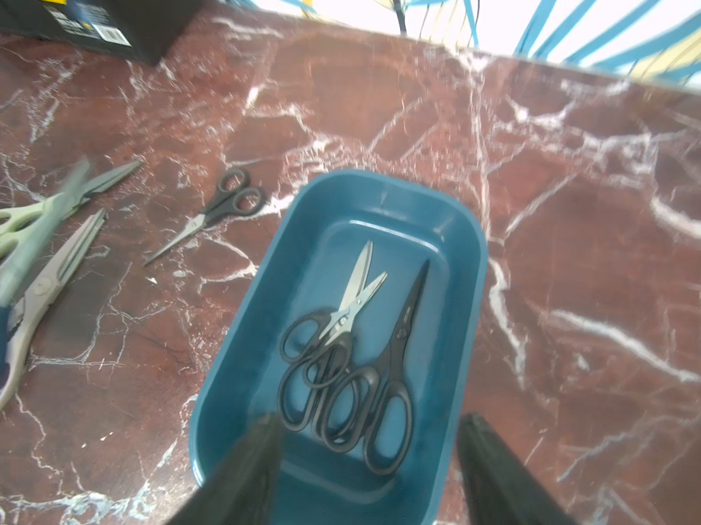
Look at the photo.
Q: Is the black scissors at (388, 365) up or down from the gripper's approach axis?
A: Down
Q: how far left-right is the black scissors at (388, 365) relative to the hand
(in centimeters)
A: Right by 1.6 cm
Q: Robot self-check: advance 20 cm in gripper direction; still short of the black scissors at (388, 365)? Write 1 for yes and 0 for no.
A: 0
